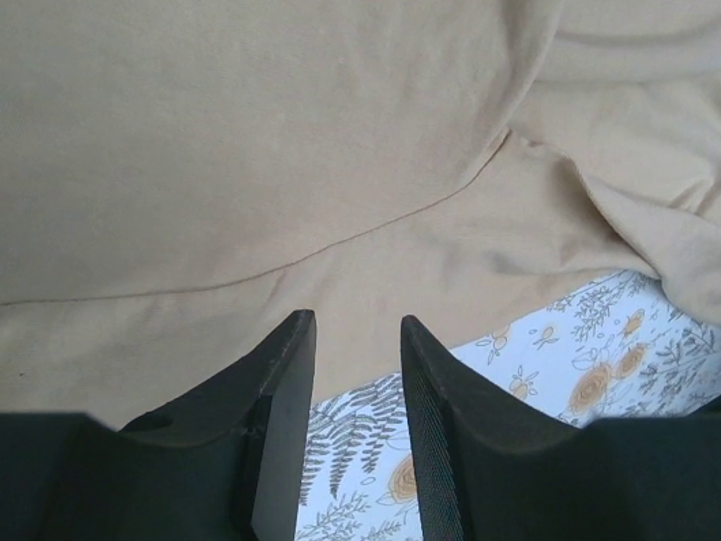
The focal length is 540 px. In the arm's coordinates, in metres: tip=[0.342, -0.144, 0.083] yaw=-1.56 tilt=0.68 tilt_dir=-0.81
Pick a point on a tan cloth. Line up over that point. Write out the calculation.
Tan cloth: pixel (210, 131)
Going straight down, the gripper lands at: (284, 259)
Error right in the picture ≈ -0.021 m
Error up in the picture ≈ 0.047 m
Picture right, in the arm's axes = (cos(yaw), sin(yaw)) = (cos(-1.56), sin(-1.56)) = (0.011, -1.000)
Picture up, in the arm's axes = (-sin(yaw), cos(yaw)) = (1.000, 0.011)
Move = error right × picture right + error up × picture up = -0.021 × (0.011, -1.000) + 0.047 × (1.000, 0.011) = (0.047, 0.022) m
New position = tip + move = (0.342, -0.144) + (0.047, 0.022) = (0.389, -0.122) m
Distance to move = √(0.047² + 0.022²) = 0.052 m
Lined up before moving (within 0.02 m)? 0.052 ≥ 0.02, so no
